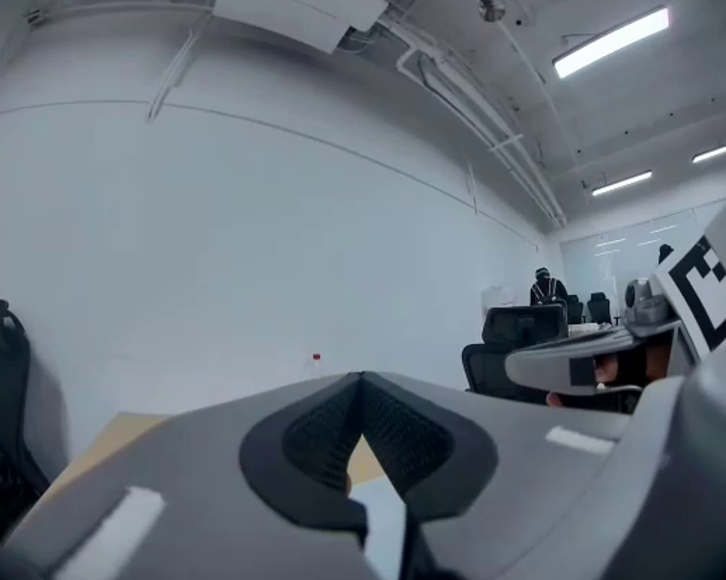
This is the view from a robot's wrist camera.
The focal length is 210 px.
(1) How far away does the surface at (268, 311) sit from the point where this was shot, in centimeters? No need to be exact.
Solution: That's 86 centimeters.
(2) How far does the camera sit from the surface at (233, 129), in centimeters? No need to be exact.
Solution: 79 centimeters from the camera.
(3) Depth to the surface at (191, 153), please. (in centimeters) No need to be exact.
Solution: About 68 centimeters from the camera.
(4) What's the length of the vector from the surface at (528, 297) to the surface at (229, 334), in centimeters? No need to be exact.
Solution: Roughly 373 centimeters.
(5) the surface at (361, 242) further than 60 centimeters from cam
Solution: Yes.
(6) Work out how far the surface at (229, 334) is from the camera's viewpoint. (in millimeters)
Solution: That's 766 millimeters.
